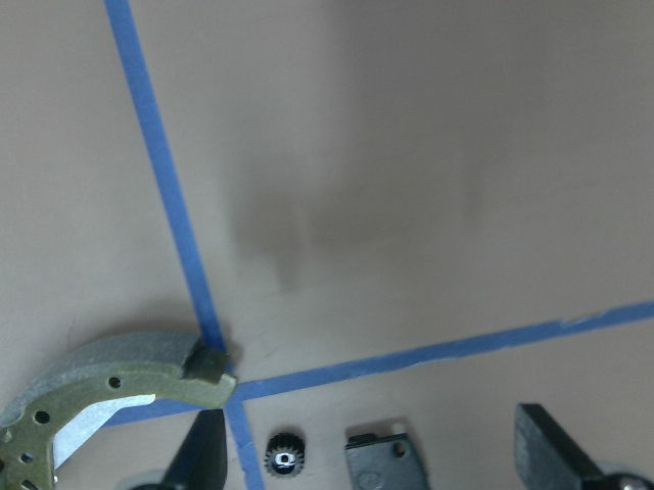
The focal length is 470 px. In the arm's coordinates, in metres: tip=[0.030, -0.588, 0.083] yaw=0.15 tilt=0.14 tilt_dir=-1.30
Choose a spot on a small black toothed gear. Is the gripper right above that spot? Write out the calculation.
Small black toothed gear: at (284, 451)
Going straight down, the gripper lands at: (351, 321)
Error right in the image ≈ -0.036 m
Error up in the image ≈ -0.070 m
Image right, in the arm's axes = (cos(yaw), sin(yaw)) = (cos(0.15), sin(0.15)) = (0.989, 0.149)
Image up, in the arm's axes = (-sin(yaw), cos(yaw)) = (-0.149, 0.989)
Move = error right × image right + error up × image up = -0.036 × (0.989, 0.149) + (-0.070) × (-0.149, 0.989) = (-0.025, -0.075) m
Goal = tip + move = (0.030, -0.588) + (-0.025, -0.075) = (0.005, -0.663) m
Distance to move = √((-0.025)² + (-0.075)²) = 0.079 m
Lined up (within 0.02 m)? 0.079 ≥ 0.02, so no
